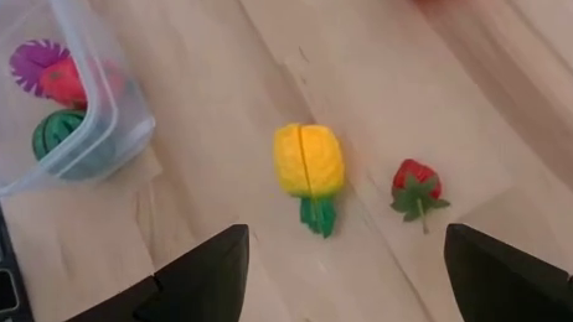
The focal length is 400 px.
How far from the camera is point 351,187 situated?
0.296m

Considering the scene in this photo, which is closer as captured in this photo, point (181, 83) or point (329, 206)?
point (329, 206)

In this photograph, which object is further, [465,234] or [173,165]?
[173,165]

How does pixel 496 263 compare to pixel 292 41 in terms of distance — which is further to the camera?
pixel 292 41

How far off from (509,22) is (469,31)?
0.026 meters

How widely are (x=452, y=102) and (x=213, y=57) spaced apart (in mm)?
208

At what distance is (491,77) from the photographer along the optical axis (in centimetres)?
26.9

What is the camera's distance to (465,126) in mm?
271

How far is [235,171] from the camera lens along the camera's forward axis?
0.338 m

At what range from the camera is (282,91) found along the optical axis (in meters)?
0.333

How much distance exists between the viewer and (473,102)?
27.1 cm

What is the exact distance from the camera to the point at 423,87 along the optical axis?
28.7cm

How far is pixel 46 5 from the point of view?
382 millimetres

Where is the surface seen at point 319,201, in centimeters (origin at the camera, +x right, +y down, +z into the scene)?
(2.3, 2.8, 27.5)

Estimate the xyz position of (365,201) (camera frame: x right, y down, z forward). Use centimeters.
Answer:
(5.8, 2.9, 29.0)

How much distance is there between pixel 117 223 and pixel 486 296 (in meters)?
0.356

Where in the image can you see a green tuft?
(318,214)

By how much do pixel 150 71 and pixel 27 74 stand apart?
10.8cm
